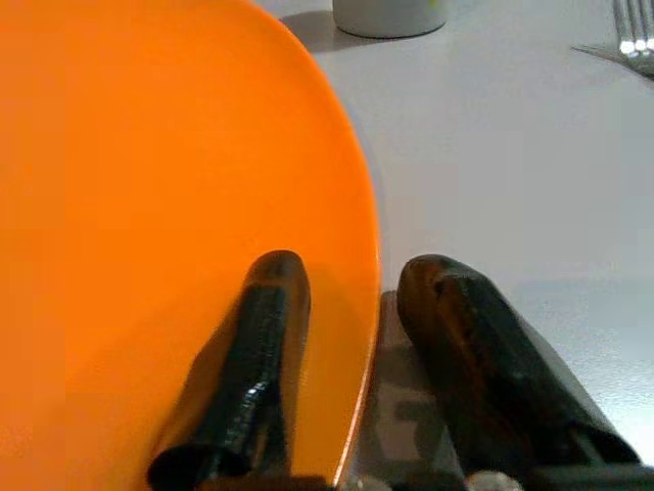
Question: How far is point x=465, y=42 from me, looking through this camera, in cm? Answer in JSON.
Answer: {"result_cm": 20.6}

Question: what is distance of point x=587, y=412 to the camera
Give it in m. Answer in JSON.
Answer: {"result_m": 0.061}

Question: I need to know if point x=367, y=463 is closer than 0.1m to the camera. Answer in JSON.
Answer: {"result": true}

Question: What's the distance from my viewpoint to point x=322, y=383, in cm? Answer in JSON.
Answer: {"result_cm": 8.8}

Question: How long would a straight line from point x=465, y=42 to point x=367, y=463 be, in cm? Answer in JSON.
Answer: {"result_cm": 19.9}

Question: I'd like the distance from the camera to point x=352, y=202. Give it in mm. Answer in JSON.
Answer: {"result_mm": 114}

